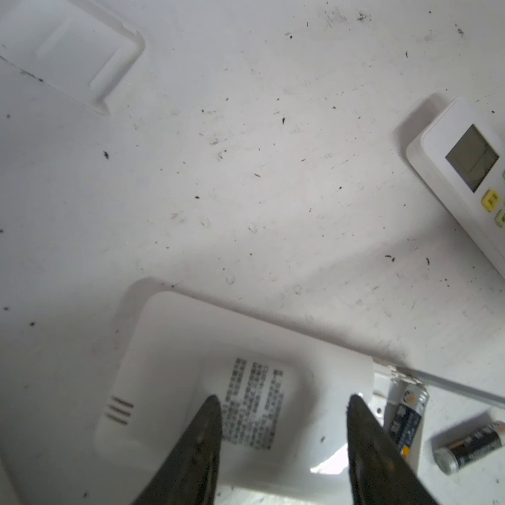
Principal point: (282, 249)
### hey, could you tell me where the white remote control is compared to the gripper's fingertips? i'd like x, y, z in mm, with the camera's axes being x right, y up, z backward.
(99, 97, -64)

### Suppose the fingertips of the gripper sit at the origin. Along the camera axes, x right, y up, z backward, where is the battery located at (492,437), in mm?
(105, -37, -46)

